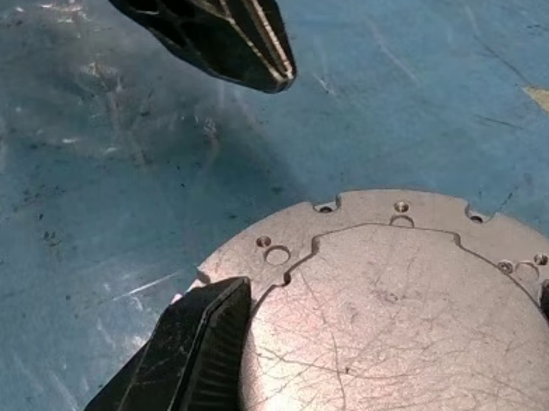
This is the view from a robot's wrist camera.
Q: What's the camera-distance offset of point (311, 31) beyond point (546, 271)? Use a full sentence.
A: Compared with point (546, 271), point (311, 31) is farther from the lens by 5.5 inches.
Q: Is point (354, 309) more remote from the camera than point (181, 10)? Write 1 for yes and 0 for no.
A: 0
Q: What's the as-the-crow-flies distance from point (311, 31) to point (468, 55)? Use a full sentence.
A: A straight line from point (311, 31) to point (468, 55) would be 2.7 inches long.
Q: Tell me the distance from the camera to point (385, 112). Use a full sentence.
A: The camera is separated from point (385, 112) by 8.0 inches.
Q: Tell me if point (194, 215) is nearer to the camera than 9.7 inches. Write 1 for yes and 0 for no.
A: 1
